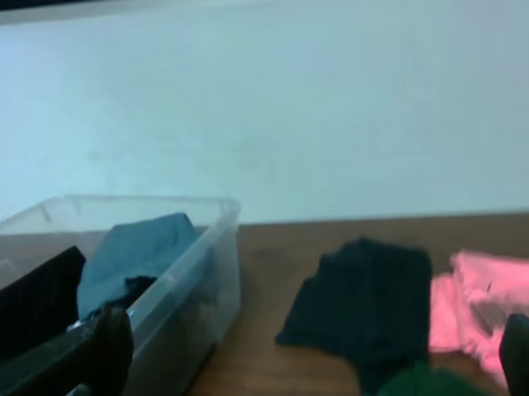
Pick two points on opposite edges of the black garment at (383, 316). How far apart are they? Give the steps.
Actual size: about 14.7 cm
Endpoints: (314, 275), (427, 342)
Size in pixels = sqrt((427 - 314)^2 + (342 - 275)^2) = 131 px
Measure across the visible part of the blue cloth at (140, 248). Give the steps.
Actual size: about 12.6 cm
Endpoints: (77, 288), (188, 219)
Size in pixels = sqrt((188 - 77)^2 + (288 - 219)^2) = 131 px
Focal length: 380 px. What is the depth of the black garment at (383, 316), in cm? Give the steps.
Depth = focal length * actual size / size in pixels = 380 * 14.7 / 131 = 42.6 cm
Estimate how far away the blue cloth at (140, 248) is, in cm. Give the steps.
Depth = focal length * actual size / size in pixels = 380 * 12.6 / 131 = 36.5 cm
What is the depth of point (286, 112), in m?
0.588
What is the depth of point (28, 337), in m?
0.354
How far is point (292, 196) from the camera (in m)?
0.647
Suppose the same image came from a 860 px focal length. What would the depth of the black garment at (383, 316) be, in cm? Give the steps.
Depth = focal length * actual size / size in pixels = 860 * 14.7 / 131 = 96.5 cm
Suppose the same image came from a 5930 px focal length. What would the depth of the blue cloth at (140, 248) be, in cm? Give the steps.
Depth = focal length * actual size / size in pixels = 5930 * 12.6 / 131 = 570.4 cm
